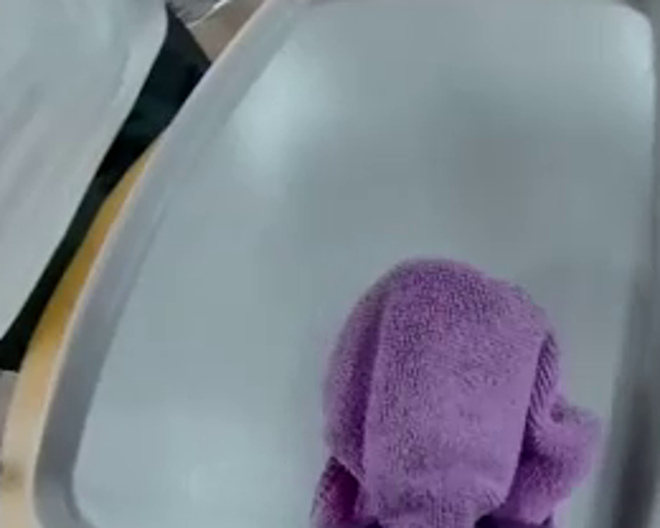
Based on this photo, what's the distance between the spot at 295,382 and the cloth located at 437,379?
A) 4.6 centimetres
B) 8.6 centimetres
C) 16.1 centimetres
B

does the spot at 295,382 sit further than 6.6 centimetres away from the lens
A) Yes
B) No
A

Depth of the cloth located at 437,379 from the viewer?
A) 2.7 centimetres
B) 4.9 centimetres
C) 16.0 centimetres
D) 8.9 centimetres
D

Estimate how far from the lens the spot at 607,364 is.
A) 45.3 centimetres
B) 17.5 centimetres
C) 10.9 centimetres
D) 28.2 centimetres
C

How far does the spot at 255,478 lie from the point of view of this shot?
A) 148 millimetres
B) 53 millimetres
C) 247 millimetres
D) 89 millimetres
A

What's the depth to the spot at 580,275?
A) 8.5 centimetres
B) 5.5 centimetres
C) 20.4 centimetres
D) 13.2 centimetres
D

